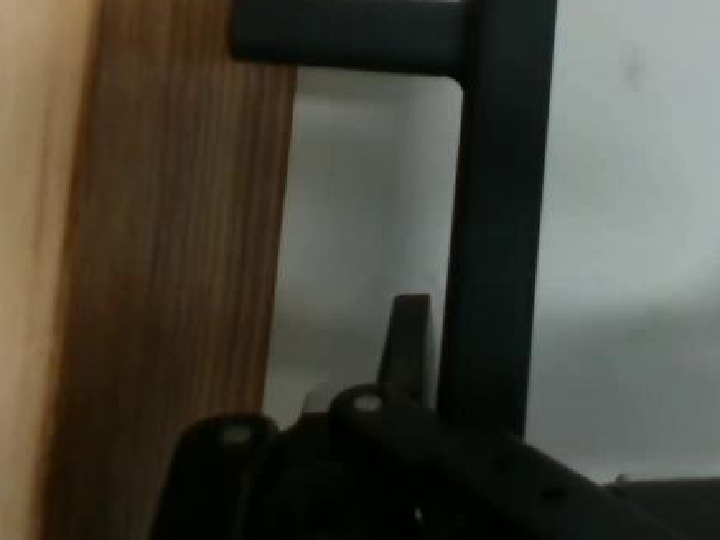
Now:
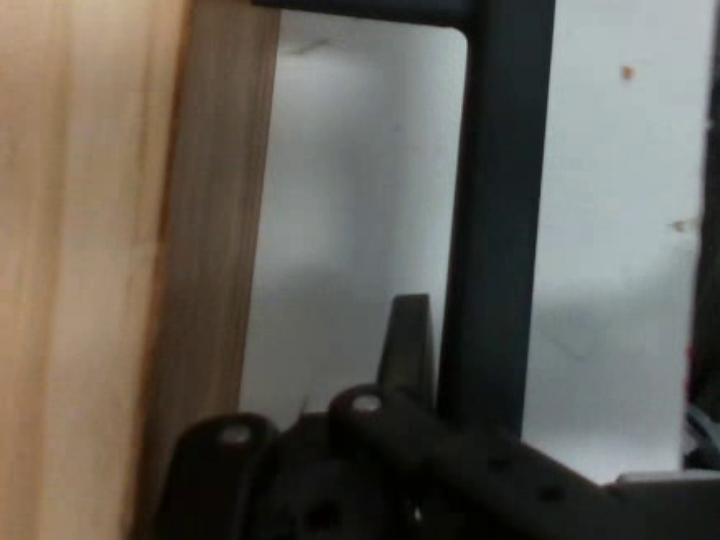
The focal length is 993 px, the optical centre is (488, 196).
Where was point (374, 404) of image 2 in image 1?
on the gripper
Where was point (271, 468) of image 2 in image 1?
on the gripper
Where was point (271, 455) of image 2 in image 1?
on the gripper
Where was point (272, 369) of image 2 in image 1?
out of view
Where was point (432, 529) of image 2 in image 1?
on the gripper
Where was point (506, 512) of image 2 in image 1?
on the gripper
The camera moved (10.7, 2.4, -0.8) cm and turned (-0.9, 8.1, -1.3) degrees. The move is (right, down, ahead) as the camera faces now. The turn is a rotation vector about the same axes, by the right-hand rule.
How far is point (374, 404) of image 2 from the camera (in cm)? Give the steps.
In image 1: it moves with the camera, so can't triangulate
Depth ≈ 13.3 cm
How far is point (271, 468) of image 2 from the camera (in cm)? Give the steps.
In image 1: it moves with the camera, so can't triangulate
Depth ≈ 12.5 cm
